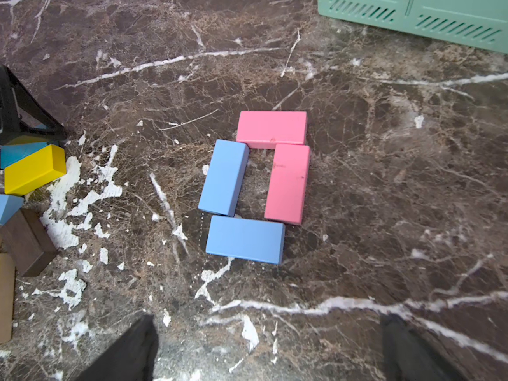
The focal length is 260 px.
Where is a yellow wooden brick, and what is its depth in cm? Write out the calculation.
Location: (34, 169)
Opposite edges: (26, 156), (42, 186)
Span in the image = √((42 − 26)² + (186 − 156)²) = 34 px
Actual span ≈ 3.4 cm
Depth = focal length × actual span ÷ span in the image = 260 × 3.4 ÷ 34 = 26.0 cm
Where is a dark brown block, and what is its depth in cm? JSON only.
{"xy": [28, 239], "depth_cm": 24.9}
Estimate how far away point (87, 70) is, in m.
0.319
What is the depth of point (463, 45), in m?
0.229
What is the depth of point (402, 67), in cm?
23.5
